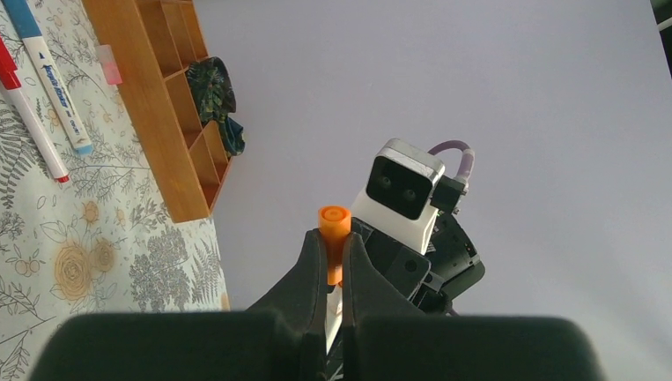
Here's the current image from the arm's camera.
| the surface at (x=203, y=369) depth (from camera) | 0.03 m |
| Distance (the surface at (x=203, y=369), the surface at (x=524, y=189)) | 0.82 m |
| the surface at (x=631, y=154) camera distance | 0.75 m |
